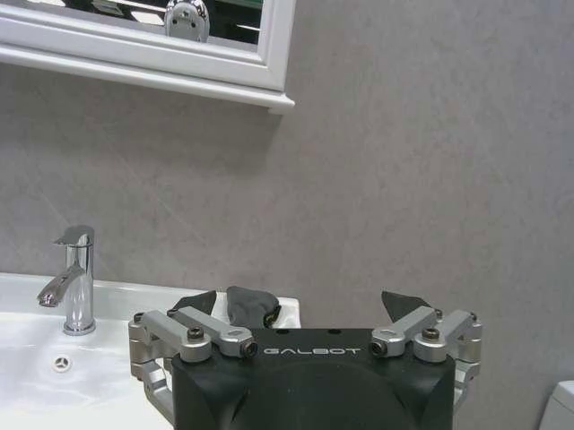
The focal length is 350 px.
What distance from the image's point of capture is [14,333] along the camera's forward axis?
22.93 inches

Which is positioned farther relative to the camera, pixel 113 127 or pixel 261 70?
pixel 113 127

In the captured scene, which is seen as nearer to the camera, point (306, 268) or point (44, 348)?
point (44, 348)

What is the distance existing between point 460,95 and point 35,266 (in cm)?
88.6

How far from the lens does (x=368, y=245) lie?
2.383ft

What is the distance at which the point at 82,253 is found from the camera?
0.570 m

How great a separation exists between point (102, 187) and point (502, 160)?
801mm

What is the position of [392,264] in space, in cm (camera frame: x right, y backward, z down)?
(23.9, -74.1, 10.0)

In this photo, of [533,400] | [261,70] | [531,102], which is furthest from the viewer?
[533,400]

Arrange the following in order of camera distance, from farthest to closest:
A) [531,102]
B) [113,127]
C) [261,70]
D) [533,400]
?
[533,400] > [531,102] > [113,127] > [261,70]

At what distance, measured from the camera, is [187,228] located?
0.672 m

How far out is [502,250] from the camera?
764 mm

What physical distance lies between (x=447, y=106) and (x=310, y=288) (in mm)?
461

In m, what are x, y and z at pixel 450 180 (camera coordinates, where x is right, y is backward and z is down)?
(0.354, -0.717, -0.078)

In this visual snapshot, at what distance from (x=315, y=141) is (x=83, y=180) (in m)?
0.433

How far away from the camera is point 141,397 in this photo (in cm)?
56.1

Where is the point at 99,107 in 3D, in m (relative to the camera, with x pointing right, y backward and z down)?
(-0.319, -0.608, -0.194)

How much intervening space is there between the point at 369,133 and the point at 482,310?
49.1 centimetres

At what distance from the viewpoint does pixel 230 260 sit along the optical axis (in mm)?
695

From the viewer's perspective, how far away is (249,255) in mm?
699

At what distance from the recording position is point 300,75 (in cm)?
63.9

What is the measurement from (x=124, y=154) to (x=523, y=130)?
797mm

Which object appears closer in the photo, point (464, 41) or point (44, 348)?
point (44, 348)
